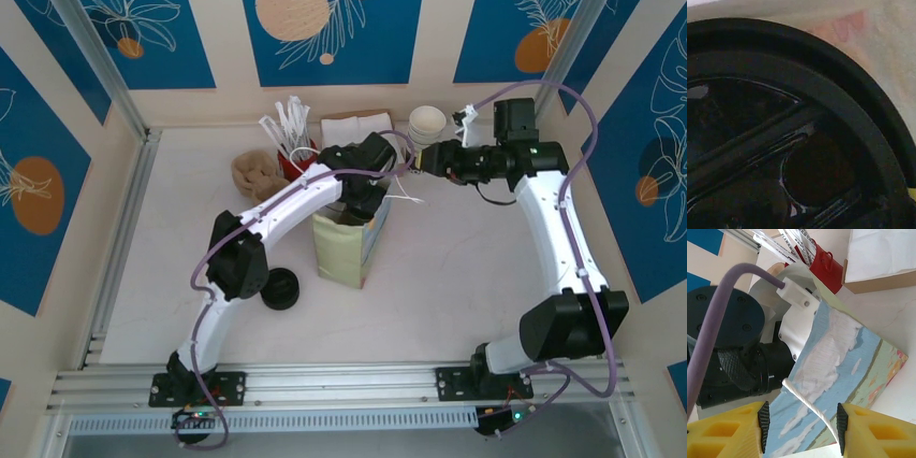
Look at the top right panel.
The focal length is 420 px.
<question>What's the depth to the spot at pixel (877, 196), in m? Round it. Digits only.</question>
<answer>0.09</answer>
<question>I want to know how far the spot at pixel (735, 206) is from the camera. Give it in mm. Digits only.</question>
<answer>83</answer>
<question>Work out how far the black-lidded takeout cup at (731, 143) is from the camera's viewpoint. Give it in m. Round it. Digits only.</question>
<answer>0.08</answer>
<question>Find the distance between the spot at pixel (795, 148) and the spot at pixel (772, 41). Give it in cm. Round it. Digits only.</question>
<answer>2</answer>
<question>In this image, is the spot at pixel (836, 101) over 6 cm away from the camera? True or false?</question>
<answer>True.</answer>
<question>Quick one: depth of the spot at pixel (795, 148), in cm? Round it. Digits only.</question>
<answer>8</answer>
